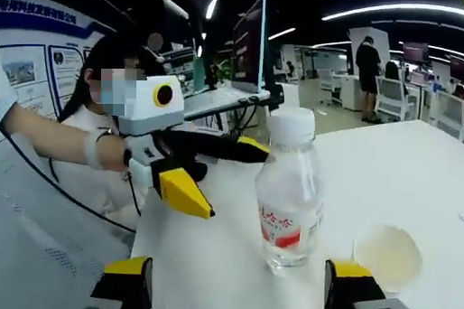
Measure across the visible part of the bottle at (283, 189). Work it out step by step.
Actual size ≈ 5.0 cm
Edge pixels: (257, 193), (322, 185)
Size in the image = sqrt((322 - 257)^2 + (193 - 185)^2) = 65 px
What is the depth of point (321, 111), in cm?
338.7
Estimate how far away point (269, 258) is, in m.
0.186
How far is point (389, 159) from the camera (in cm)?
35.7
